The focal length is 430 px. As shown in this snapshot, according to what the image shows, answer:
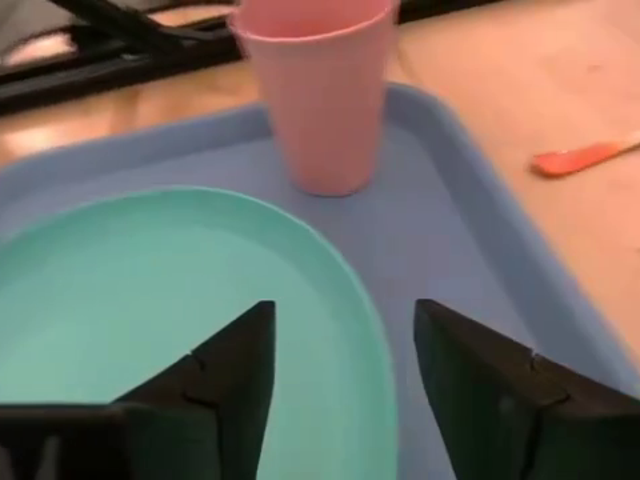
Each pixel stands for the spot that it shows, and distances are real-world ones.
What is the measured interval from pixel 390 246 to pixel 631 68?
246mm

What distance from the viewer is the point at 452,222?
0.251 meters

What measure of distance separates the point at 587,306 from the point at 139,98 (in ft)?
1.265

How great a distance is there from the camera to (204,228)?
0.246 metres

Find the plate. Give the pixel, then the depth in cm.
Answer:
[140,307], 22.9 cm

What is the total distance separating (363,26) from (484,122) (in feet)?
0.505

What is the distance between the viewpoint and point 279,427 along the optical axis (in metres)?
0.180

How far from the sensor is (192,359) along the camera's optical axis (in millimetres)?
71

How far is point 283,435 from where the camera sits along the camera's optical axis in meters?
0.178

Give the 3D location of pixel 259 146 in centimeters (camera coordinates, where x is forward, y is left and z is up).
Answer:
(31.6, 4.5, 6.9)

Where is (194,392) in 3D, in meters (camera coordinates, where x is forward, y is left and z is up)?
(0.060, 0.018, -0.022)

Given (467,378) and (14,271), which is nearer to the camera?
(467,378)

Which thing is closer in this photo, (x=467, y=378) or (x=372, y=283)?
(x=467, y=378)

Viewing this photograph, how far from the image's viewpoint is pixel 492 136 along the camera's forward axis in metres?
0.298

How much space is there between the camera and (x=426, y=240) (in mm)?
244

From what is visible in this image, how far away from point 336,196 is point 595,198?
0.149m

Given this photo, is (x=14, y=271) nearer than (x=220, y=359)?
No

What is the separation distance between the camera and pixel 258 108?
314mm
